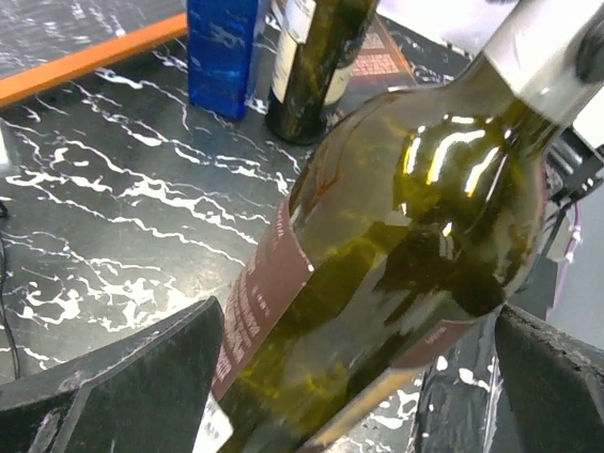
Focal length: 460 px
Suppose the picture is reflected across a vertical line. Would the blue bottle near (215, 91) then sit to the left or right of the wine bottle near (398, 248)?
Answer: Right.
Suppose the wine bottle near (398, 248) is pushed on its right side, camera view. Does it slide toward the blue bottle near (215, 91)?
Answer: Yes.
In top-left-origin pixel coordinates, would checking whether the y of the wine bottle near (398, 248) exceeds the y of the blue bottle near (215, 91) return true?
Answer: Yes.
